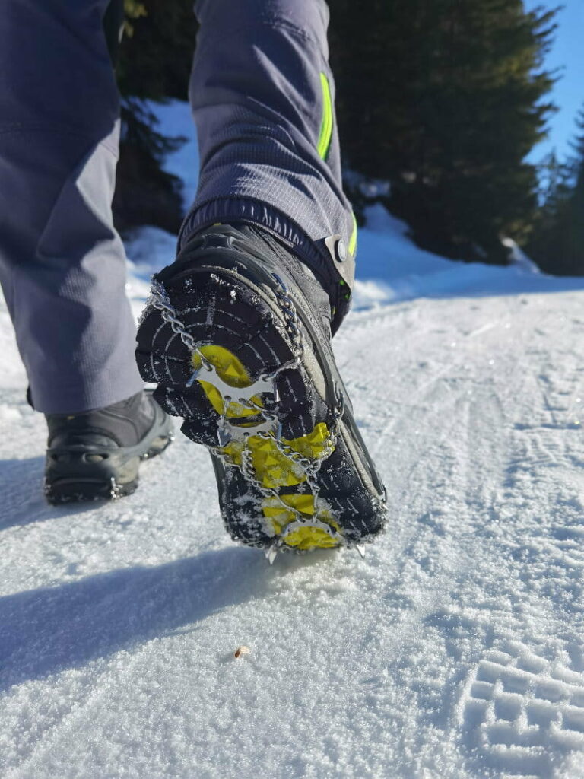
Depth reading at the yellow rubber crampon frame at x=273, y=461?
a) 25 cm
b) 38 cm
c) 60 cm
c
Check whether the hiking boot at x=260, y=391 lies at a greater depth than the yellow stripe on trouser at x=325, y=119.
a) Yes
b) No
b
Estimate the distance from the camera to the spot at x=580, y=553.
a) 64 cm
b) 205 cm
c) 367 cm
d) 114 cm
a
